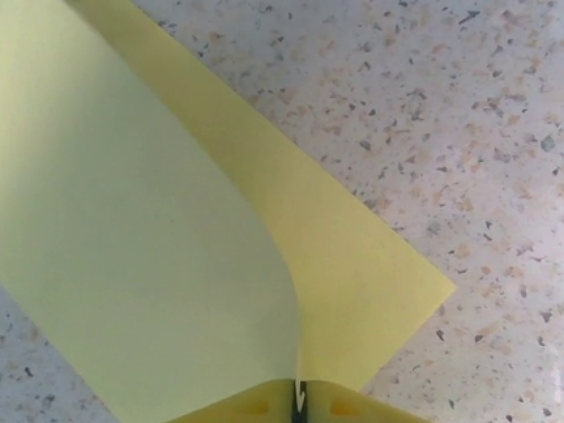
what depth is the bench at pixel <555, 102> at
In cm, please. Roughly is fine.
12cm

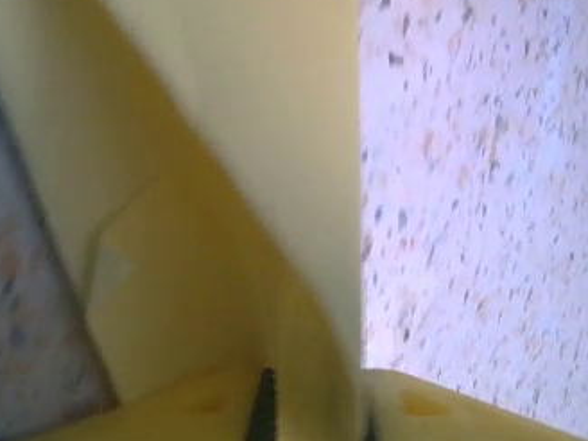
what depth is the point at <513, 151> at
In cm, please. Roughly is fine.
14cm

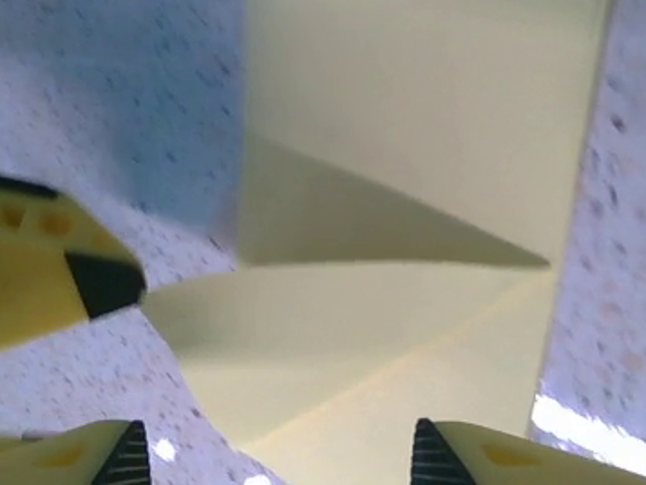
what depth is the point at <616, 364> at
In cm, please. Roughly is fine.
14cm

